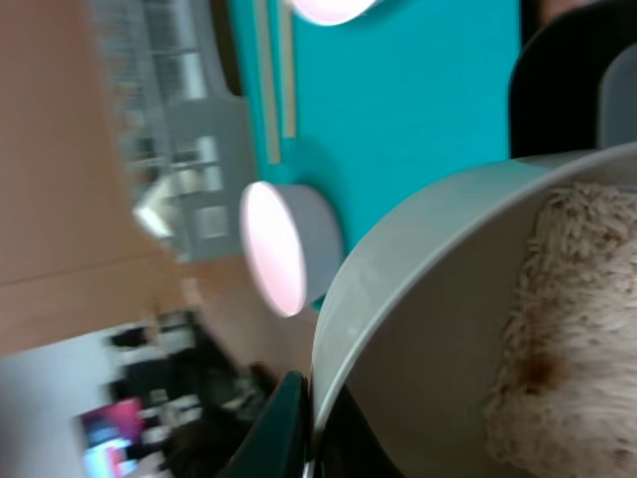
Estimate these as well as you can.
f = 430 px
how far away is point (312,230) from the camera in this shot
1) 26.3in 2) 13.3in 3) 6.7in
2
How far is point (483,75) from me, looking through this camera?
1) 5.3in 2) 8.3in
2
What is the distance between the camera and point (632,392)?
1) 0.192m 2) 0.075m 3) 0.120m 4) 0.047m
3
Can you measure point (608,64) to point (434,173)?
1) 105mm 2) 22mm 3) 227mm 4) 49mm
1
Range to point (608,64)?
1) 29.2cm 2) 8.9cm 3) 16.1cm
3
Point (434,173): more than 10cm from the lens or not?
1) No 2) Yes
2
